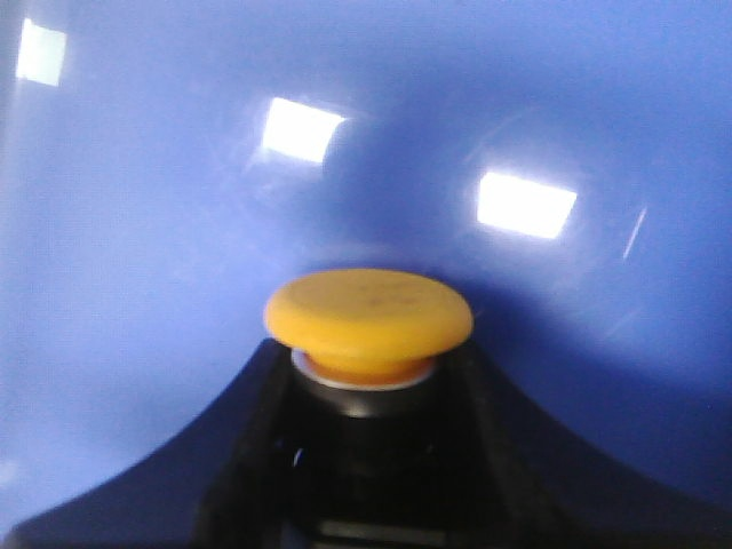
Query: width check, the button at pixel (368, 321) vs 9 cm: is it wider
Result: No
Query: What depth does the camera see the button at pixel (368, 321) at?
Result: 9.8 cm or so.
